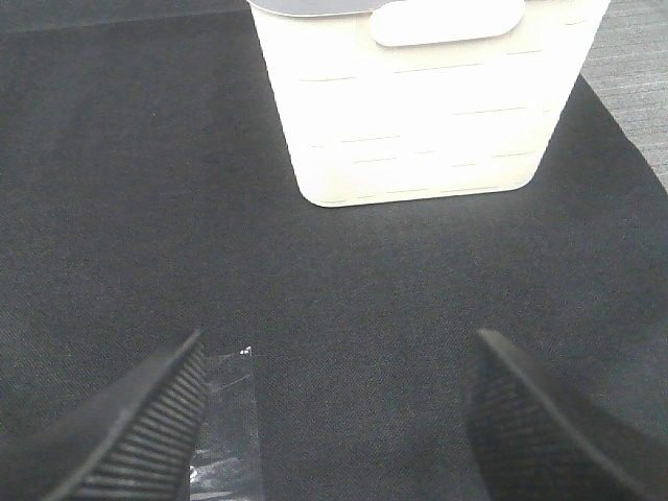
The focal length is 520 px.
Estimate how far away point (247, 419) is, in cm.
35.2
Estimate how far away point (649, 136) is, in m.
0.59
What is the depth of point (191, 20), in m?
0.67
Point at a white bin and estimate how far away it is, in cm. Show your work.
Location: (409, 99)
Opposite edges: (277, 103), (565, 103)
Span in pixels = 565 − 277 = 288 px
Physical span ≈ 20.9 cm
Distance from the camera = focal length × physical span ÷ span in pixels = 520 × 20.9 ÷ 288 = 37.7 cm
